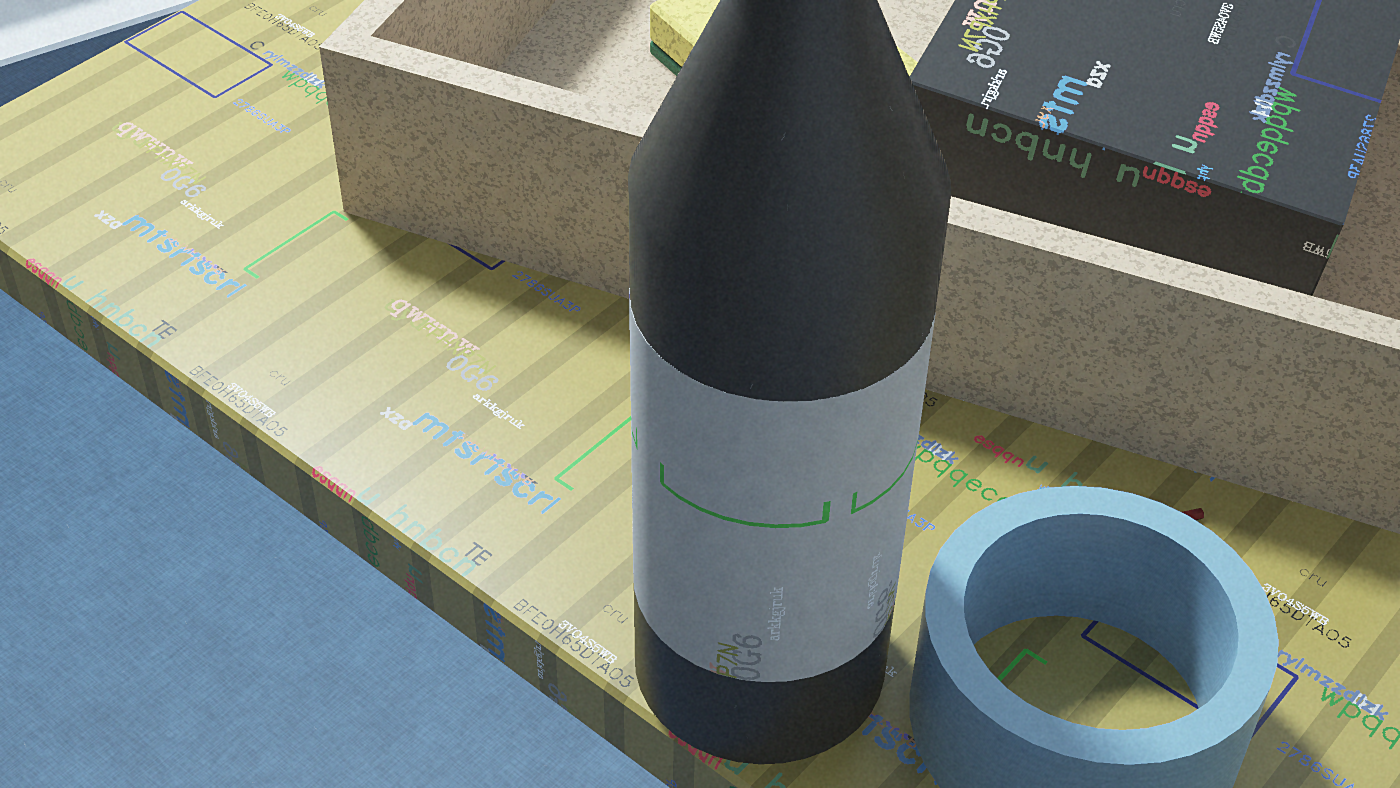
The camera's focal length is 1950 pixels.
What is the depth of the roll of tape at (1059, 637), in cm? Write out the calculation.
Actual size ~ 9.9 cm
Endpoints: (918, 637), (1277, 637)
Size in pixels = 1277 - 918 = 359 px
Distance = focal length * actual size / size in pixels = 1950 * 9.9 / 359 = 53.8 cm
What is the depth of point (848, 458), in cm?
47.6
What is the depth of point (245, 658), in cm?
174.3
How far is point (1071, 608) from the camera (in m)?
0.60
